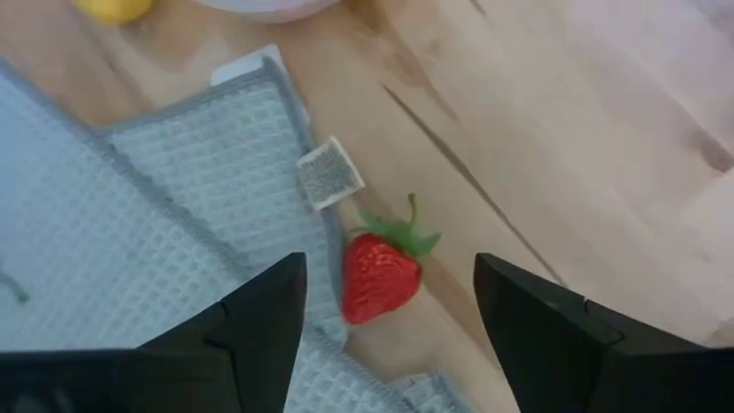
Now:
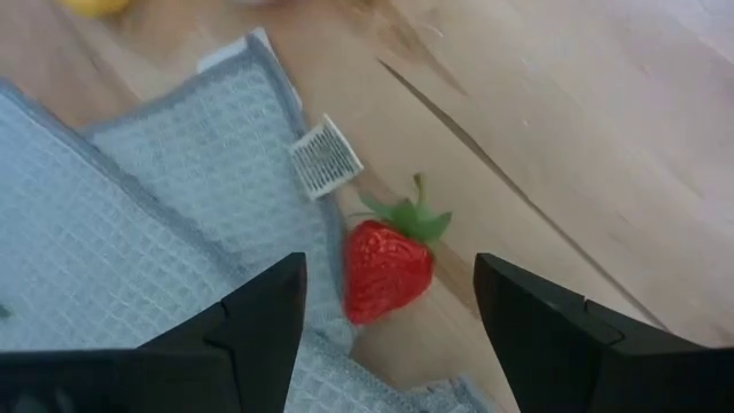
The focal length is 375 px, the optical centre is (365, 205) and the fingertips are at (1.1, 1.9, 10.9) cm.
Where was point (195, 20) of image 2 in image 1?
[210, 29]
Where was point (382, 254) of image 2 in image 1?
[378, 266]
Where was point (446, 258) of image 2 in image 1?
[433, 270]
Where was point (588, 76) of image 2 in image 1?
[564, 113]
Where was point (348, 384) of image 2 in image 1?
[341, 375]
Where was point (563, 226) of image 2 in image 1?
[536, 246]
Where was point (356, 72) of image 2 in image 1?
[360, 94]
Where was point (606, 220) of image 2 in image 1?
[571, 243]
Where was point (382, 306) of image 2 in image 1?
[375, 310]
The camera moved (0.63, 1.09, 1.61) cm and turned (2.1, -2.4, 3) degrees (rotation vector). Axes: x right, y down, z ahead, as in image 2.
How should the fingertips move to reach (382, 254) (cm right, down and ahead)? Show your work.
Match in image 1: (378, 266)
Lens distortion: small
Corrected for the turn = (378, 266) rotated by (-2.1, 2.4, -3) degrees = (397, 279)
Shift in y = 279 − 254 = 25 px
Pixels from centre = 279 − 205 = 74 px
Depth = (focal length × move down − pixels from centre × move ahead) ÷ shift = (375 × 1.09 − 74 × 1.61) ÷ 25 = (408.75 − 119.14) ÷ 25 = 289.61 ÷ 25 = 11.6 cm
Right of the camera = (x − centre x) × depth ÷ focal length = (382 − 365) × 11.6 ÷ 375 = 0.5 cm
Down from the camera = (y − centre y) × depth ÷ focal length = (254 − 205) × 11.6 ÷ 375 = 1.5 cm
From the fingertips = (right, down, depth) − fingertips = (0.5, 1.5, 11.6) − (1.1, 1.9, 10.9) = (-0.6, -0.4, 0.7) cm
Between the fingers? maybe
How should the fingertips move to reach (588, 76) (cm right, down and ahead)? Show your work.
Match in image 1: (564, 113)
Lens distortion: small
Corrected for the turn = (564, 113) rotated by (-2.1, 2.4, -3) degrees = (578, 115)
Shift in y = 115 − 76 = 39 px
Pixels from centre = 115 − 205 = -90 px
Depth = (focal length × move down − pixels from centre × move ahead) ÷ shift = (375 × 1.09 − (-90) × 1.61) ÷ 39 = (408.75 − (-144.9)) ÷ 39 = 553.65 ÷ 39 = 14.2 cm
Right of the camera ≈ 8.6 cm
Down from the camera ≈ -5.0 cm
From the fingertips = (right, down, depth) − fingertips = (8.6, -5.0, 14.2) − (1.1, 1.9, 10.9) = (7.5, -6.9, 3.3) cm
Between the fingers? no
